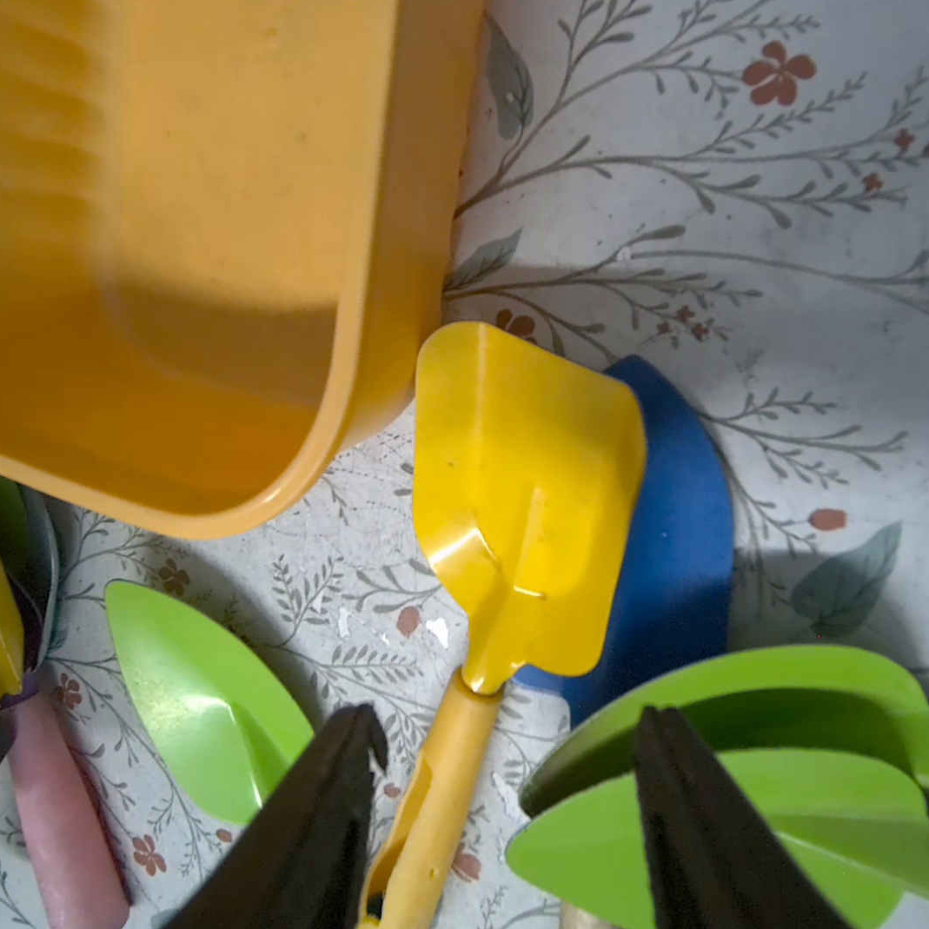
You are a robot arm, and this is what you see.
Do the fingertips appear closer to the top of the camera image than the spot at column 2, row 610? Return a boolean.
false
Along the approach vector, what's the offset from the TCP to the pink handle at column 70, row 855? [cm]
8.0 centimeters
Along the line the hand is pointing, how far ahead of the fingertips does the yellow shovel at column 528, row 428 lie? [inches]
3.0 inches
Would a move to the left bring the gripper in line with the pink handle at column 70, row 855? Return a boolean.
true
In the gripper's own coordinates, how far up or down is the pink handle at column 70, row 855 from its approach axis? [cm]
down by 18.6 centimeters
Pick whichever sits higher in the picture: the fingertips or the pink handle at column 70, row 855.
the fingertips
